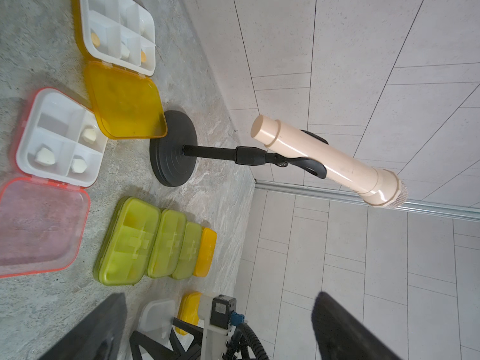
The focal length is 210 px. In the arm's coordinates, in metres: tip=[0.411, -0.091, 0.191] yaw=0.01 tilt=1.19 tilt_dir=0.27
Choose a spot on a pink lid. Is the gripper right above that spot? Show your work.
Pink lid: at (36, 226)
Where the gripper would land: (3, 230)
Error right in the picture: about 0.021 m
Error up in the picture: about -0.006 m
Picture right, in the arm's axes = (cos(yaw), sin(yaw)) = (cos(0.01), sin(0.01)) = (1.000, 0.010)
Picture up, in the arm's axes = (-sin(yaw), cos(yaw)) = (-0.010, 1.000)
Move = error right * picture right + error up * picture up = 0.021 * (1.000, 0.010) + (-0.006) * (-0.010, 1.000) = (0.021, -0.006) m
Target = tip + move = (0.411, -0.091) + (0.021, -0.006) = (0.432, -0.097) m
Length of the move = sqrt(0.021^2 + (-0.006)^2) = 0.022 m
Lined up (within 0.02 m)? 0.022 >= 0.02, so no
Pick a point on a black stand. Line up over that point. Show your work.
Black stand: at (175, 150)
Where the gripper would land: (3, 230)
Error right in the picture: about 0.197 m
Error up in the picture: about 0.035 m
Picture right, in the arm's axes = (cos(yaw), sin(yaw)) = (cos(0.01), sin(0.01)) = (1.000, 0.010)
Picture up, in the arm's axes = (-sin(yaw), cos(yaw)) = (-0.010, 1.000)
Move = error right * picture right + error up * picture up = 0.197 * (1.000, 0.010) + 0.035 * (-0.010, 1.000) = (0.197, 0.037) m
Target = tip + move = (0.411, -0.091) + (0.197, 0.037) = (0.608, -0.054) m
Length of the move = sqrt(0.197^2 + 0.037^2) = 0.200 m
Lined up already (within 0.02 m)? 0.200 >= 0.02, so no
